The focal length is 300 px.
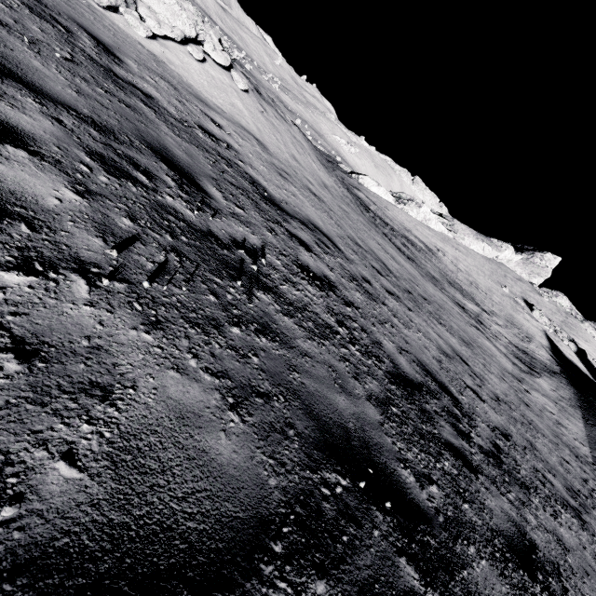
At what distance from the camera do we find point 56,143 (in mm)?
2471

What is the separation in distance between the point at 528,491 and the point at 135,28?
13.9 m

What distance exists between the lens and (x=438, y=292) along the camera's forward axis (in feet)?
50.8

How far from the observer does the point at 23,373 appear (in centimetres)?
121

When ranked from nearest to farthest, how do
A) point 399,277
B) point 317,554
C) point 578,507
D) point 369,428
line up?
1. point 317,554
2. point 369,428
3. point 578,507
4. point 399,277

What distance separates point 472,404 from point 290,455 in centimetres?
609

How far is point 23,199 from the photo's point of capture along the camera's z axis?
1838 mm

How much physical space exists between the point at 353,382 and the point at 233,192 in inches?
136

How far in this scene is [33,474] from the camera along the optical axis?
102 cm

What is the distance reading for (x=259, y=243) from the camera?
13.6ft

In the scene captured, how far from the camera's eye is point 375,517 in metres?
1.96

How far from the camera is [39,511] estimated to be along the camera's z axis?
968 millimetres

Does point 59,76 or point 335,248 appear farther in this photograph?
point 335,248

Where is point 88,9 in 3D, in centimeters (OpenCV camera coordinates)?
(-486, -671, 693)

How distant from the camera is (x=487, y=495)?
142 inches

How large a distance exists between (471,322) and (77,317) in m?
18.0

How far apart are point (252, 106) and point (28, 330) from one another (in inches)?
461

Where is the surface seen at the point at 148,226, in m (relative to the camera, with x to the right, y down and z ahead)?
(-1.28, -0.61, 2.56)

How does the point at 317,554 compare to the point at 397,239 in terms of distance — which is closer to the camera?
the point at 317,554

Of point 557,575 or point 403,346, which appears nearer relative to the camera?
point 557,575

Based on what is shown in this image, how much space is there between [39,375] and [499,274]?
4168 centimetres

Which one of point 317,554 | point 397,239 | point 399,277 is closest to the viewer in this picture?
point 317,554

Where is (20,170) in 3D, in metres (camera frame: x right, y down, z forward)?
(-1.86, -0.85, 1.99)
